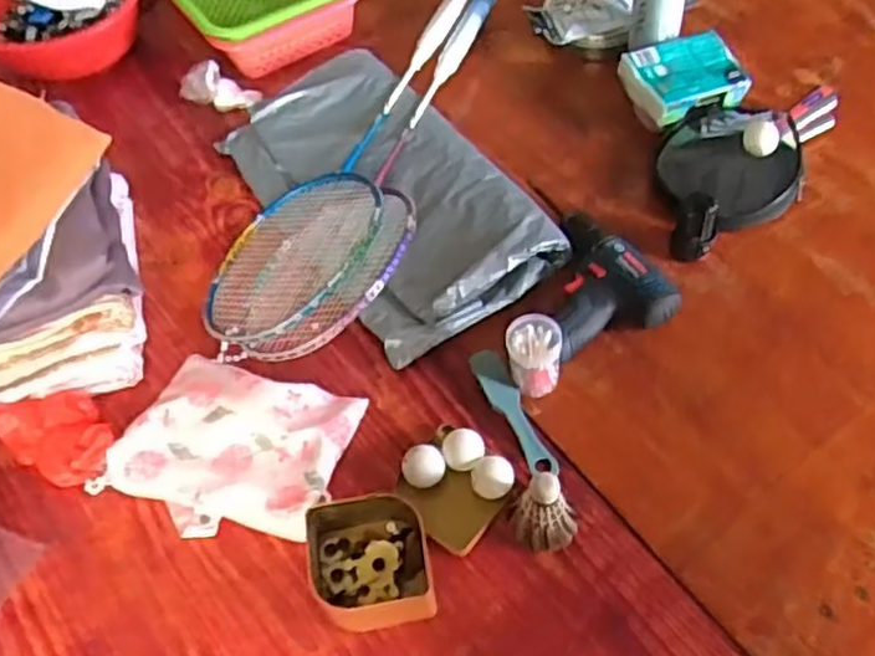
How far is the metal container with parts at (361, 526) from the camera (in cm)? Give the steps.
Opposite edges: (371, 494), (371, 631)
Actual size ≈ 11.9 cm
Size in the image = 631 − 494 = 137 px
Focal length ≈ 810 px
Distance from the camera = focal length × actual size ÷ size in the image = 810 × 11.9 ÷ 137 = 70.4 cm
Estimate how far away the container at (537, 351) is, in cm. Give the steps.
Opposite edges: (533, 313), (533, 399)
Actual size ≈ 8.5 cm
Size in the image = 399 − 313 = 86 px
Distance from the camera = focal length × actual size ÷ size in the image = 810 × 8.5 ÷ 86 = 80.1 cm
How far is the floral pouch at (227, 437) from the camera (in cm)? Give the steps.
Opposite edges: (140, 414), (329, 496)
Actual size ≈ 19.5 cm
Size in the image = √((329 − 140)² + (496 − 414)²) = 206 px
Distance from the camera = focal length × actual size ÷ size in the image = 810 × 19.5 ÷ 206 = 76.7 cm
